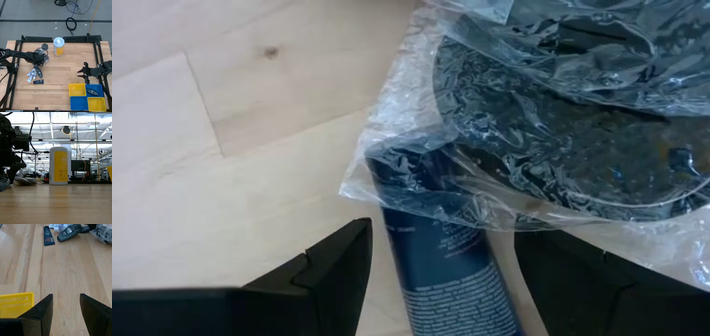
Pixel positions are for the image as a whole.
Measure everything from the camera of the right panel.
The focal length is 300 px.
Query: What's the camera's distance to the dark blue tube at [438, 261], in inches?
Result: about 3.7 in
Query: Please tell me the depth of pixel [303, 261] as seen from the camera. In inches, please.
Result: about 2.8 in
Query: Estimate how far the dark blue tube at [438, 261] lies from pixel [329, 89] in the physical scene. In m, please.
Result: about 0.075 m
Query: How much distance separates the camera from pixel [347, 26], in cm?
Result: about 11.3 cm
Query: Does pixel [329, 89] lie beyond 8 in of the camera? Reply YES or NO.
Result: NO
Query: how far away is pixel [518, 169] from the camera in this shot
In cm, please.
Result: about 8.7 cm
